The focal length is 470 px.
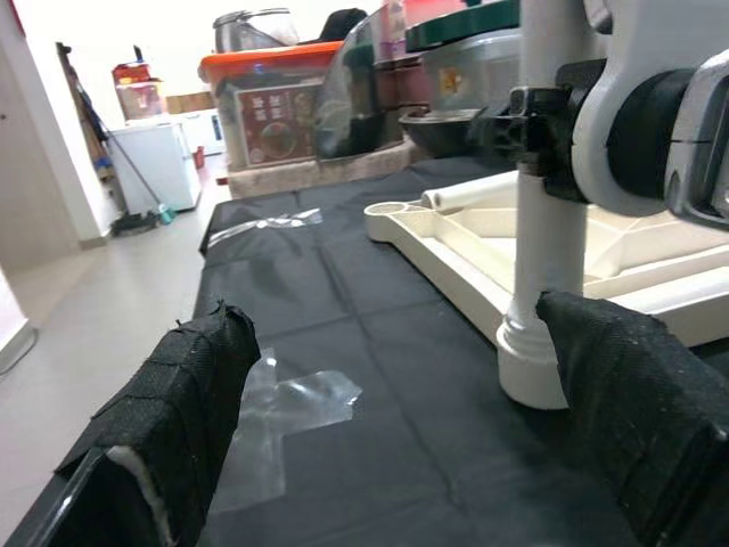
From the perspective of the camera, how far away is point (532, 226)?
240 mm

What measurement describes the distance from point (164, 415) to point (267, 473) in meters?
0.212

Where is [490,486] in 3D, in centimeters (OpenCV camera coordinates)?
(6.2, 10.6, 23.0)

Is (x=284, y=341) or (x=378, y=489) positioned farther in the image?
(x=284, y=341)

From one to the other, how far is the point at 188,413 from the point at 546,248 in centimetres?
20.7

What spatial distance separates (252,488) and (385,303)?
21.3 centimetres

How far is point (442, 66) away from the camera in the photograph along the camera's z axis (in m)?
1.012

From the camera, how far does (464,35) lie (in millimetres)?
911

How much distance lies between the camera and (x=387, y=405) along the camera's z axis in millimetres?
297

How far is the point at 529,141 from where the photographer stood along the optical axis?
197 mm

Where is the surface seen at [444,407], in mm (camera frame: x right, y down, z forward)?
(49, 84, 289)

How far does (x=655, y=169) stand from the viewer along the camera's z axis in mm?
163

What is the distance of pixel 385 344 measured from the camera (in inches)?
14.30

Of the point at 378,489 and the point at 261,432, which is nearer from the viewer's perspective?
the point at 378,489

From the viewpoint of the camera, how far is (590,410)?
84mm

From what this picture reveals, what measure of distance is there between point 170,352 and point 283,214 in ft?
2.207

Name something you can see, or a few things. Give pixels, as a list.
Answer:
- upright white plastic leg [546, 285]

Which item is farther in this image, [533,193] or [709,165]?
[533,193]
